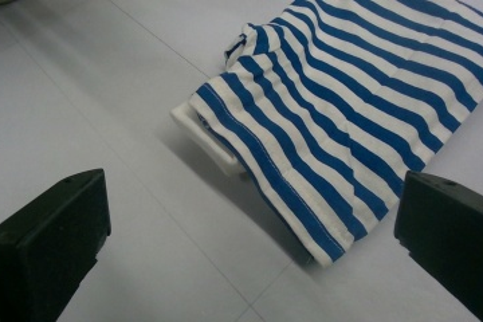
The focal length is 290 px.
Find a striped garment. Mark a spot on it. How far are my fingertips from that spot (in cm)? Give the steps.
Where the fingertips would meet: pixel (246, 177), depth ≈ 11.2 cm
Striped garment: pixel (356, 114), depth ≈ 18.3 cm
Forward = object depth - fingertip depth = 18.3 - 11.2 = 7.1 cm
Right of the fingertips ≈ 7.5 cm
Down from the fingertips ≈ -3.5 cm
Distance = sqrt(forward^2 + right^2 + down^2) = sqrt(7.1^2 + 7.5^2 + (-3.5)^2) = 10.9 cm
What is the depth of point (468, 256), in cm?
6.9
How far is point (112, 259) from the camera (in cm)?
17.3
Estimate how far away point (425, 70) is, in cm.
18.5
